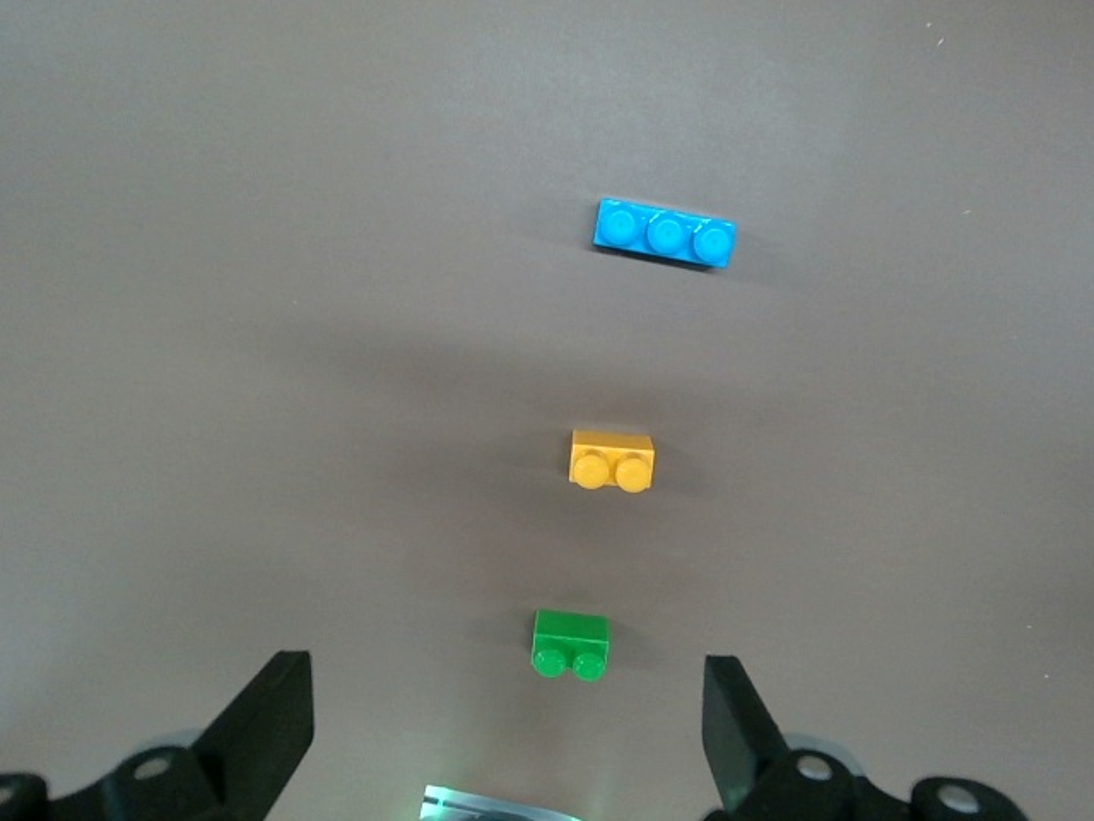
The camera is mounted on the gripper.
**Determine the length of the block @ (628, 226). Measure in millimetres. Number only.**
92

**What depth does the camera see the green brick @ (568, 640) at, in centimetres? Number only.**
54.9

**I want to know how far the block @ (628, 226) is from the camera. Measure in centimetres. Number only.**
44.7

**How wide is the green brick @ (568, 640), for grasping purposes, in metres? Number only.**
0.061

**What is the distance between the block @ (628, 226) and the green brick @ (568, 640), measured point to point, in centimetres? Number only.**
33.2

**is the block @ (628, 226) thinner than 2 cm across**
No

